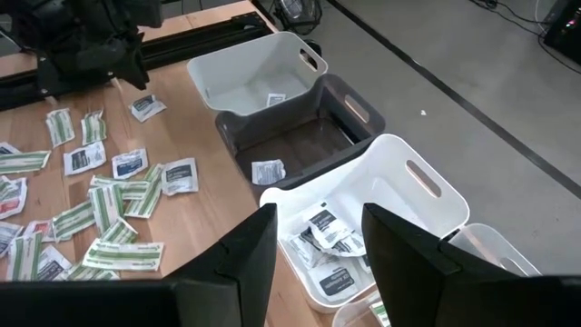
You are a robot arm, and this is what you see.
Would the bins at (427, 196) remain out ahead of the end effector after it moves 100 mm forward? Write 1 for yes and 0 for no.
Answer:
1
How far across, left or right, is the bins at (427, 196) from the jaws? Measure in millimeters.
Answer:
Right: 147 mm
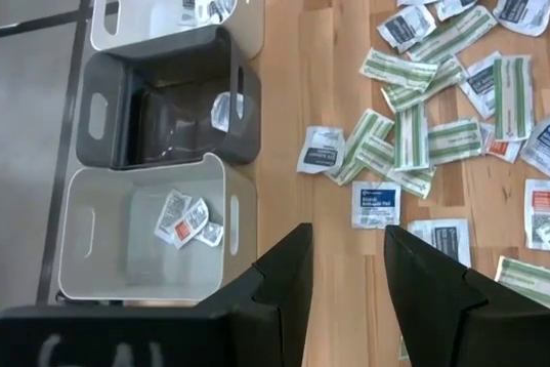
Would the white bin at (147, 236) remain out ahead of the end effector after it moves 150 mm forward? Write 1 for yes and 0 for no.
Answer:
1
How far across, left or right, is the white bin at (147, 236) from the jaws? Measure in millimeters.
Answer:
Left: 229 mm
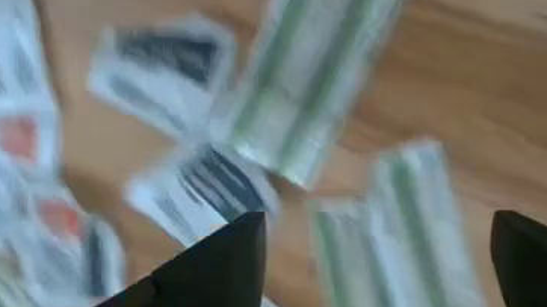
Would the green-and-white strip at (307, 53) remain out ahead of the end effector after it moves 37 mm forward? Write 1 for yes and 0 for no.
Answer:
1
How far across, left or right, is the green-and-white strip at (307, 53) from the jaws? Measure in millimeters.
Answer:
Left: 23 mm
